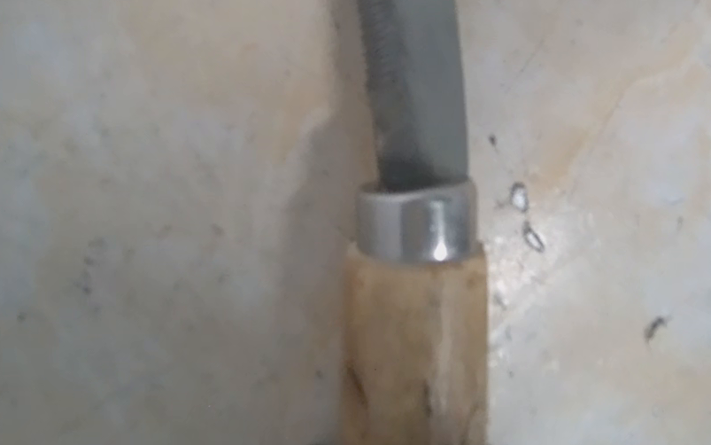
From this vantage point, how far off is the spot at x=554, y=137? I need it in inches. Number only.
3.7
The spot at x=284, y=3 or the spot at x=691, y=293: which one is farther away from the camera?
spot at x=691, y=293
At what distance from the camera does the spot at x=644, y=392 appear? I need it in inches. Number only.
4.4
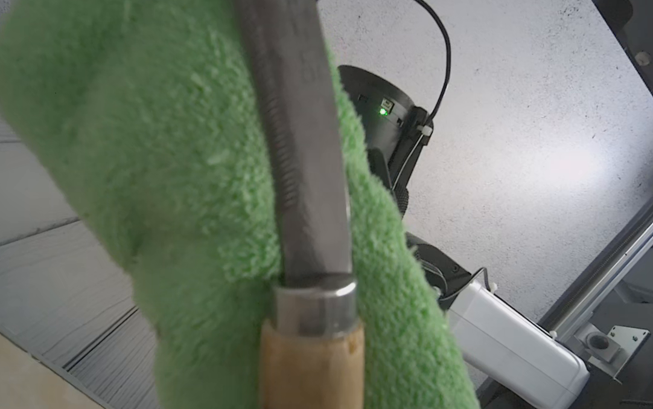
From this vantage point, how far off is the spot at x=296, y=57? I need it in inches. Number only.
2.7
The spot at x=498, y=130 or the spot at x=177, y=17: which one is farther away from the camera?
spot at x=498, y=130
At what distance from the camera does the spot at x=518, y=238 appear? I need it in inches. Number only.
27.5
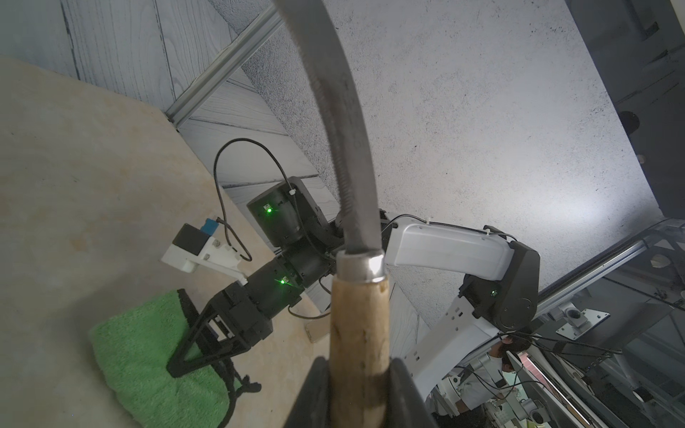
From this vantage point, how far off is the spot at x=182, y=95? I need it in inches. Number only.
23.2
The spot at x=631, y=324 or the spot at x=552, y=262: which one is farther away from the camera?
spot at x=552, y=262
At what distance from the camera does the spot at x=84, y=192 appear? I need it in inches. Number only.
12.1
